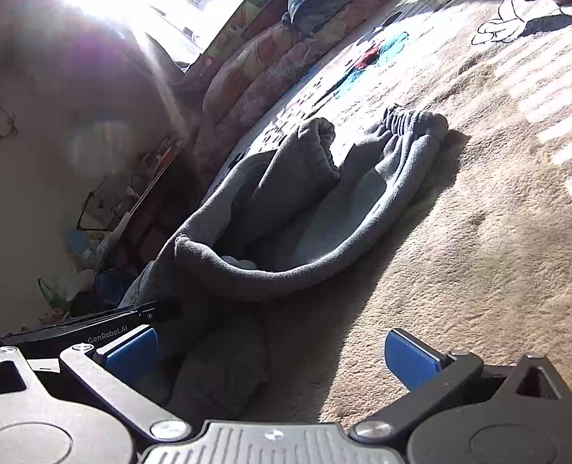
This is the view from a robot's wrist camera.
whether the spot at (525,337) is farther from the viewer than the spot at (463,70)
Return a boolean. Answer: false
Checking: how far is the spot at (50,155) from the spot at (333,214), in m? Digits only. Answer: 2.27
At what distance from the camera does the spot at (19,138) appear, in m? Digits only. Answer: 1.76
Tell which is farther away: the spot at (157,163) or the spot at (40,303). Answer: spot at (157,163)
